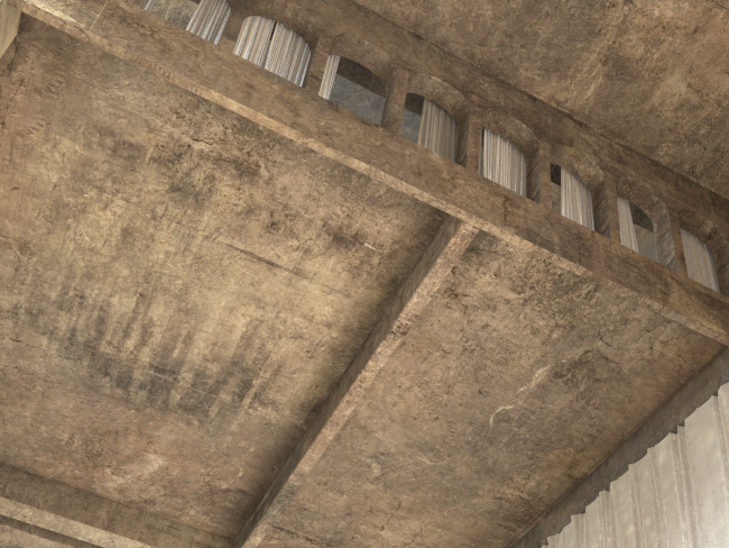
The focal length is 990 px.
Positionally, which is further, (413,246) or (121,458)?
(121,458)

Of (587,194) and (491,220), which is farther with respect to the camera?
(587,194)

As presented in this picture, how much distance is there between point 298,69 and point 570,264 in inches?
136

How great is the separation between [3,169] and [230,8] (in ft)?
9.36

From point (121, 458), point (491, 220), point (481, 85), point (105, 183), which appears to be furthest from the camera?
point (121, 458)

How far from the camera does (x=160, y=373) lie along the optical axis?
1235 centimetres

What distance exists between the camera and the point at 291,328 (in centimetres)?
1163

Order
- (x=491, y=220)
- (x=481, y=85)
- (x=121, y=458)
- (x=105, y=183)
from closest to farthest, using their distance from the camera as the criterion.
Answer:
1. (x=491, y=220)
2. (x=105, y=183)
3. (x=481, y=85)
4. (x=121, y=458)

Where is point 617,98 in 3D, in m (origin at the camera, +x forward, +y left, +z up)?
(11.82, -2.93, 1.99)

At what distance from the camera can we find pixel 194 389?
12.5 metres

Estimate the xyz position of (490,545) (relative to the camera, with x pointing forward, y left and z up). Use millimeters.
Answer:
(13959, -1843, -3926)

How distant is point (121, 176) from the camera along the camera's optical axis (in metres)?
10.5

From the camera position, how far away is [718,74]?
37.8 feet

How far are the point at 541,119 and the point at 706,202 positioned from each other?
2.35 meters

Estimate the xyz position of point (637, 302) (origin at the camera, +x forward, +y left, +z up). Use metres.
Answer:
(10.10, -2.80, -0.29)

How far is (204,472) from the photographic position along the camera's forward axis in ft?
44.4

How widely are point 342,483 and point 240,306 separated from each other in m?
3.31

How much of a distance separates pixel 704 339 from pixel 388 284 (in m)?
3.63

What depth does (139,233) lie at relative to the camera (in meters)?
11.0

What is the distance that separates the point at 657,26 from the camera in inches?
443

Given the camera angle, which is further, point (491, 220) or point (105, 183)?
point (105, 183)

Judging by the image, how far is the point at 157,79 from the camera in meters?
9.80

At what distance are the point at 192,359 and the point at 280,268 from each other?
6.31 ft
